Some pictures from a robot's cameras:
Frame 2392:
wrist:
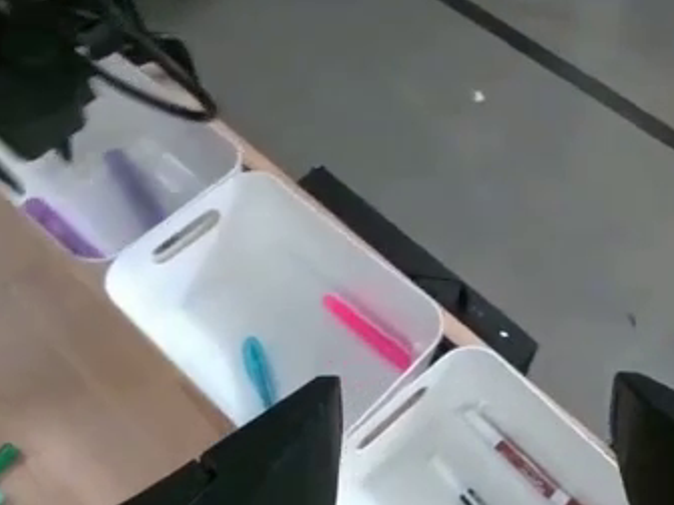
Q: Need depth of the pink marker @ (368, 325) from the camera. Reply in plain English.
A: The pink marker @ (368, 325) sits about 48.5 cm away.
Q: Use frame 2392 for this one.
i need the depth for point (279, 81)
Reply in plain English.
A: The depth is 194.1 cm.
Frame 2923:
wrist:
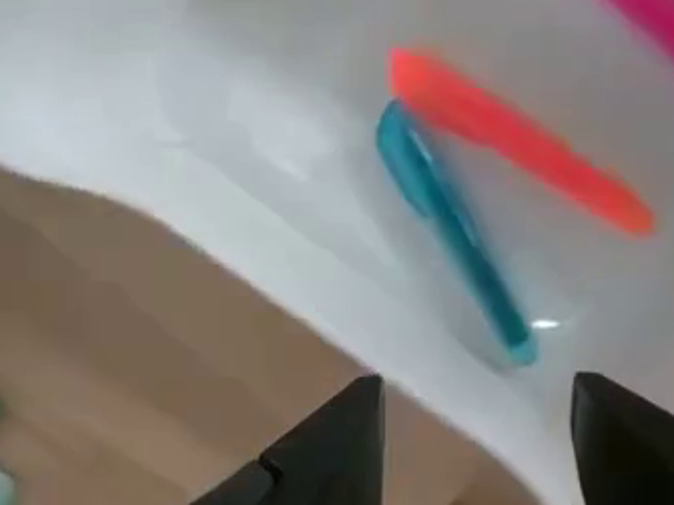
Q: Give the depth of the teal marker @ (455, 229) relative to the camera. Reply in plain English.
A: Looks like 19.0 cm.
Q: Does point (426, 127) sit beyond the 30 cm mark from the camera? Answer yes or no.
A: No
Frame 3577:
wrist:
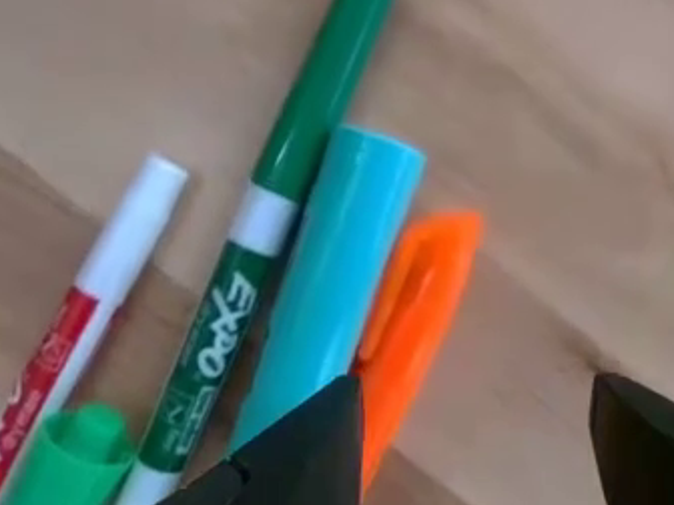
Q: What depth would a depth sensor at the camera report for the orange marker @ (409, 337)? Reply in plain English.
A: 12.4 cm from the camera.
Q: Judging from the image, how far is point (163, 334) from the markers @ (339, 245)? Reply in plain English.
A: They're about 4.6 cm apart.
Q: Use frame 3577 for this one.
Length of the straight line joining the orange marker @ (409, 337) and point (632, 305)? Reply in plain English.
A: It comes to 4.7 cm.
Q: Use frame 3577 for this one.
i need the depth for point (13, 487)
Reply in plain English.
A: Maybe 13.9 cm.
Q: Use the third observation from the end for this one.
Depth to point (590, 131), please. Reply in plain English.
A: Looks like 179.1 cm.
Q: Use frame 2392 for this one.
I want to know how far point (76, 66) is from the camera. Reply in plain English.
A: Approximately 39.6 cm.
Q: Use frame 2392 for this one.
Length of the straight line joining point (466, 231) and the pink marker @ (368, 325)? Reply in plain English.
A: I get 116.9 cm.
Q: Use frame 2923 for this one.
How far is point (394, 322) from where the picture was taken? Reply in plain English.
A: Somewhere near 20.5 cm.
